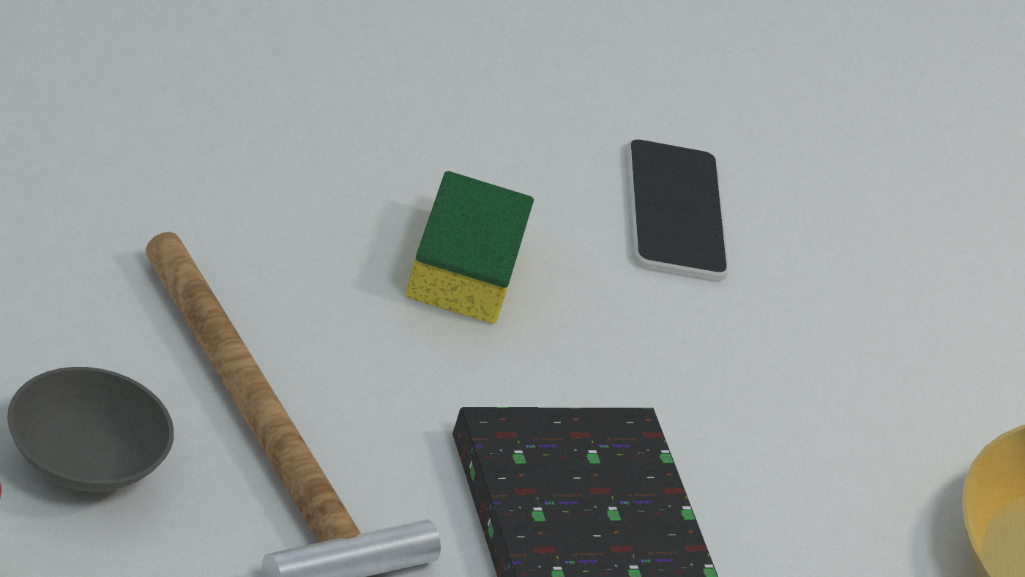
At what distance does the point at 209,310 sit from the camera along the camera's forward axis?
1995 millimetres

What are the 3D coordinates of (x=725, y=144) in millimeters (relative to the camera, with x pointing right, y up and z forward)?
(161, 109, 2313)

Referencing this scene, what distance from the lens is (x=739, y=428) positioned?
81.51 inches

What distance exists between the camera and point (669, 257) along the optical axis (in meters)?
2.18

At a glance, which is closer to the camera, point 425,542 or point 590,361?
point 425,542

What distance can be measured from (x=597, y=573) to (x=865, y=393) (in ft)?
1.05

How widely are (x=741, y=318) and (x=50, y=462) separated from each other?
0.53 meters

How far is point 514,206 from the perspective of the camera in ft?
6.99

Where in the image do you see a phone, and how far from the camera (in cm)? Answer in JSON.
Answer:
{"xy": [676, 210], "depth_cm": 222.3}

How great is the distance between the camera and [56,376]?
191.1 cm

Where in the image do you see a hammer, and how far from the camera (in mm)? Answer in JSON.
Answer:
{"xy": [285, 443], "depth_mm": 1919}

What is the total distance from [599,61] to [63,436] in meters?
0.63

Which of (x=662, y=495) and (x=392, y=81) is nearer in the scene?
(x=662, y=495)

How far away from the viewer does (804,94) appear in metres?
2.39

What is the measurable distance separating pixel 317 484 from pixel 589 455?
7.46 inches

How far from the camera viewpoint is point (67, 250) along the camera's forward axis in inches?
80.51

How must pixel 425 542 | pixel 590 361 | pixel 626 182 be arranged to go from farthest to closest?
pixel 626 182 → pixel 590 361 → pixel 425 542

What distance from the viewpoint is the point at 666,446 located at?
2.00m

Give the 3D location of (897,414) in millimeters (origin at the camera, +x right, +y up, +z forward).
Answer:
(267, -87, 2121)
